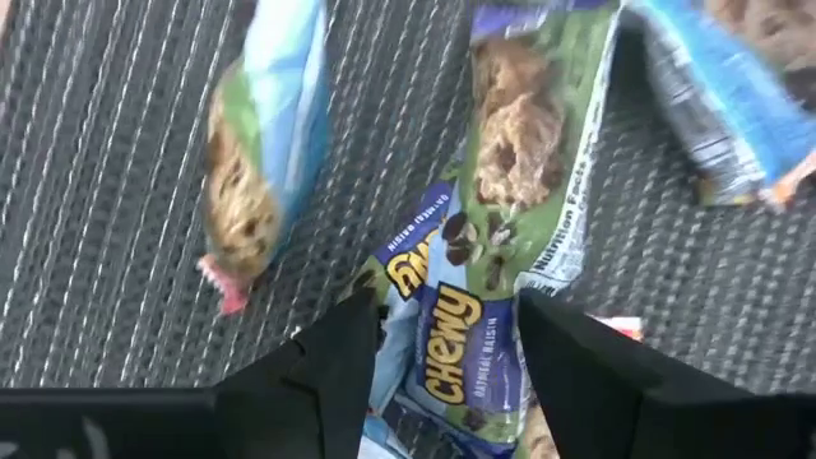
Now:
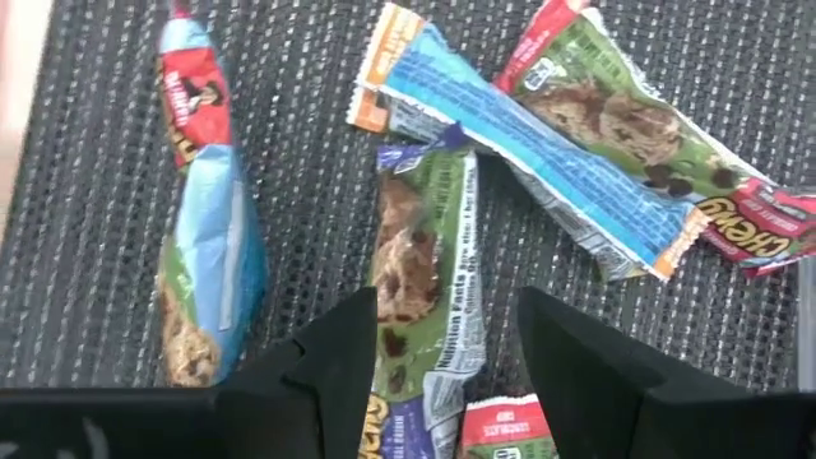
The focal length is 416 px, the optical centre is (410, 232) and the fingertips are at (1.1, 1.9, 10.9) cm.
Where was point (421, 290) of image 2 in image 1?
[539, 172]
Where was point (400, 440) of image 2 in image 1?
[490, 349]
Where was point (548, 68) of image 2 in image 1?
out of view
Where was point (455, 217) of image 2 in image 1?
[589, 87]
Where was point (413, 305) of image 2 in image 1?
[528, 188]
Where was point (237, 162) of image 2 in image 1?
out of view
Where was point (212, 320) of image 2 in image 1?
[277, 175]
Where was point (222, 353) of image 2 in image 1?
[284, 217]
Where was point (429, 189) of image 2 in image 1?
[560, 49]
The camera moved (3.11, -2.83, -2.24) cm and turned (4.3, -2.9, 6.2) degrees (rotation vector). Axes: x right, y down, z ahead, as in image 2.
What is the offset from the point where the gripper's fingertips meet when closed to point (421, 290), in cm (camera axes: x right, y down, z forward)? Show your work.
Match in image 1: (539, 172)
Lens distortion: small
Without the rotation = (539, 172) rotated by (-4.3, 2.9, -6.2) degrees = (555, 188)
Parallax in x = 555 - 421 = 134 px
Pixels from centre = 555 - 410 = 145 px
Depth = (focal length * move right - pixels from centre * move ahead) / parallax = (416 * 3.11 - 145 * (-2.24)) / 134 = (1293.76 - (-324.8)) / 134 = 1618.56 / 134 = 12.1 cm
Right of the camera = (x - centre x) * depth / focal length = (421 - 410) * 12.1 / 416 = 0.3 cm
Down from the camera = (y - centre y) * depth / focal length = (290 - 232) * 12.1 / 416 = 1.7 cm
Offset = (right, down, depth) - fingertips = (0.3, 1.7, 12.1) - (1.1, 1.9, 10.9) = (-0.8, -0.2, 1.2) cm
Between the fingers? maybe
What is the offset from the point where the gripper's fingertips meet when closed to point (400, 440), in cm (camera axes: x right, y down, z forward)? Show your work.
Match in image 1: (490, 349)
Lens distortion: small
Without the rotation = (490, 349) rotated by (-4.3, 2.9, -6.2) degrees = (529, 374)
Parallax in x = 529 - 400 = 129 px
Pixels from centre = 529 - 410 = 119 px
Depth = (focal length * move right - pixels from centre * move ahead) / parallax = (416 * 3.11 - 119 * (-2.24)) / 129 = (1293.76 - (-266.56)) / 129 = 1560.32 / 129 = 12.1 cm
Right of the camera = (x - centre x) * depth / focal length = (400 - 410) * 12.1 / 416 = -0.3 cm
Down from the camera = (y - centre y) * depth / focal length = (440 - 232) * 12.1 / 416 = 6.0 cm
Offset = (right, down, depth) - fingertips = (-0.3, 6.0, 12.1) - (1.1, 1.9, 10.9) = (-1.4, 4.1, 1.2) cm
Between the fingers? no
